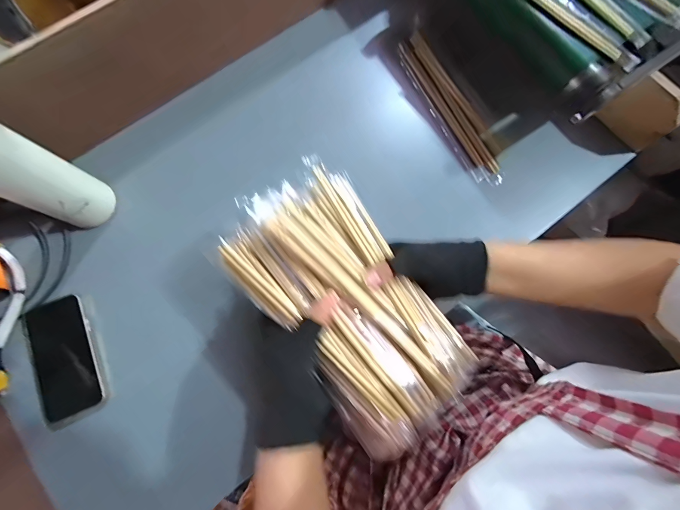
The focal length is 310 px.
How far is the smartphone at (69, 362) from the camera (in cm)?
39.0
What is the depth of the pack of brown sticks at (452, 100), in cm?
47.0
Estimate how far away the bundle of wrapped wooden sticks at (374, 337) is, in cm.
31.2
